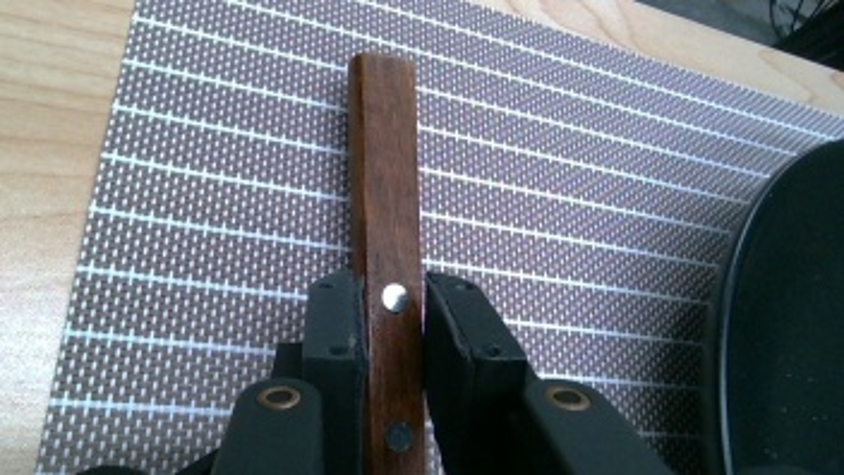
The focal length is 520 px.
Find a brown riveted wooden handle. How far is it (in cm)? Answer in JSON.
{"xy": [382, 75], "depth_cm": 10.9}
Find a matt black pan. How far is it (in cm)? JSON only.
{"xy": [780, 327], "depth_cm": 13.8}
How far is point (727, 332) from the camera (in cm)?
11.1
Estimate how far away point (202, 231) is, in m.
0.113
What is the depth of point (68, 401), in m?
0.095
